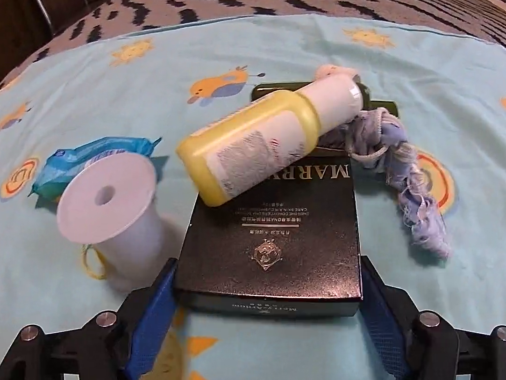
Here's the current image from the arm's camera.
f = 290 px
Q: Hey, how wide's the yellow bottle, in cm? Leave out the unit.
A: 2.9
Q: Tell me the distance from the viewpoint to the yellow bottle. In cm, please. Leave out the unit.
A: 10.6
